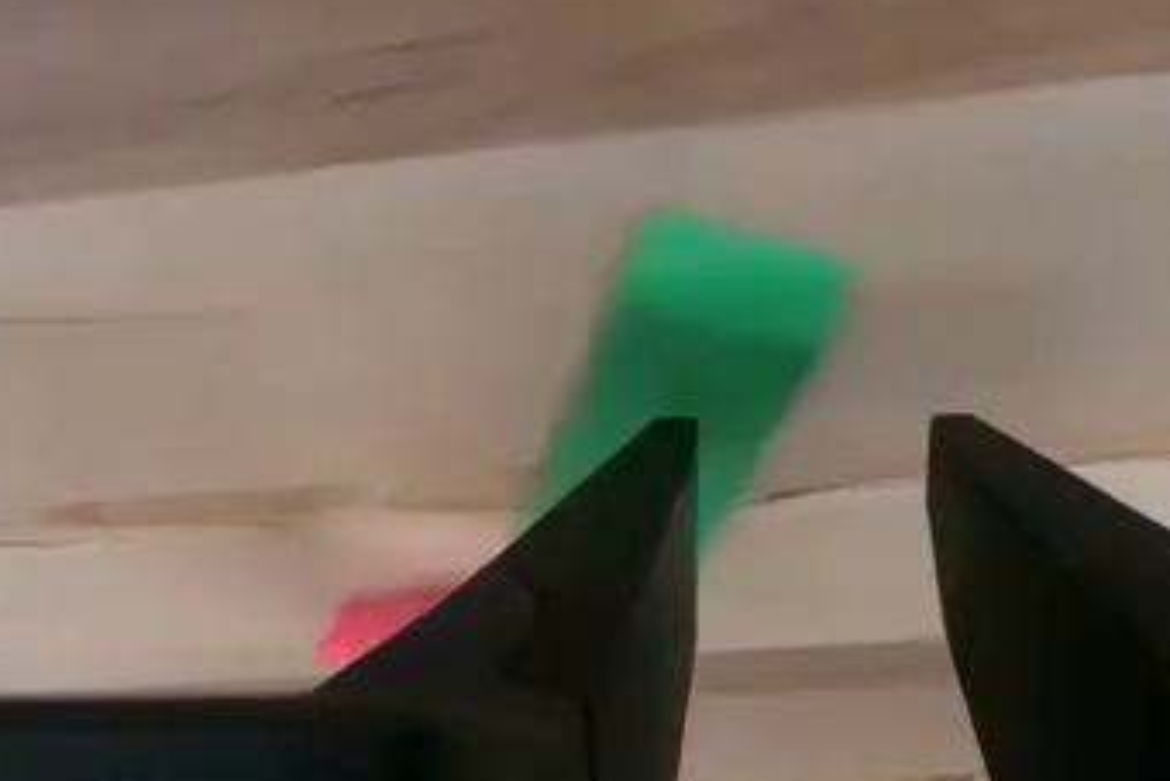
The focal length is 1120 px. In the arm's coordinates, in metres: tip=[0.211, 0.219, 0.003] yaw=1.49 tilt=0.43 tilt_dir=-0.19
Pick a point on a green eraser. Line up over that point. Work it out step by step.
Green eraser: pixel (700, 362)
Where the gripper would land: (826, 367)
Gap right in the image ≈ -0.013 m
Gap up in the image ≈ 0.000 m
Image right, in the arm's axes = (cos(yaw), sin(yaw)) = (cos(1.49), sin(1.49)) = (0.081, 0.997)
Image up, in the arm's axes = (-sin(yaw), cos(yaw)) = (-0.997, 0.081)
Move = gap right × image right + gap up × image up = -0.013 × (0.081, 0.997) + 0.000 × (-0.997, 0.081) = (-0.001, -0.013) m
New position = tip + move = (0.211, 0.219) + (-0.001, -0.013) = (0.210, 0.206) m
Length of the move = √((-0.001)² + (-0.013)²) = 0.013 m
Lined up before the move (within 0.02 m)? 0.013 < 0.02, so yes
